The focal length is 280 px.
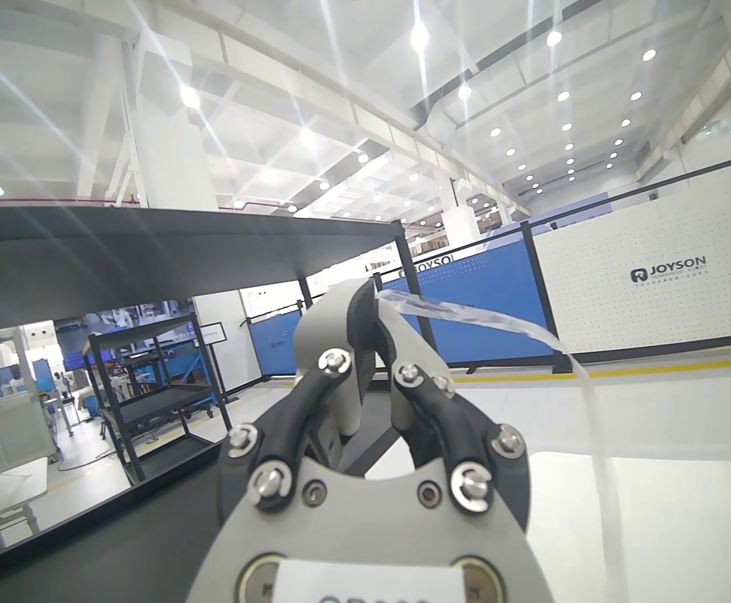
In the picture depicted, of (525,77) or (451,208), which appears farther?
(451,208)

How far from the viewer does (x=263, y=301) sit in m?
4.503

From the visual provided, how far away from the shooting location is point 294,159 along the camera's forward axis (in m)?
4.249

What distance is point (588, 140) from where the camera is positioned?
499.5 cm

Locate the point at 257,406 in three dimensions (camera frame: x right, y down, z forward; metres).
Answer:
(-1.321, 1.209, 3.114)

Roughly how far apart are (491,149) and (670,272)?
4609 mm

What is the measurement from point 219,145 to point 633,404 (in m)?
4.790

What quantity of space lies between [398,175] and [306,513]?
6007 millimetres

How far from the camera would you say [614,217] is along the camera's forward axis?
5.655 ft

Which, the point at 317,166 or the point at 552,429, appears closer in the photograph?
the point at 552,429

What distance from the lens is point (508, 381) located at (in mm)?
2146

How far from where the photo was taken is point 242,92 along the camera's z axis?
2.872 m

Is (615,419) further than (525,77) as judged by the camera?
No

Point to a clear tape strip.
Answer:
(484, 321)

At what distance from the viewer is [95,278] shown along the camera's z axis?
27.6 centimetres

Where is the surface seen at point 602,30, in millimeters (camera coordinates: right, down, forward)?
(2943, -3483, 2994)

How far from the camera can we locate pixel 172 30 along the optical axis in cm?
197.5

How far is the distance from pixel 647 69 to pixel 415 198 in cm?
415.5
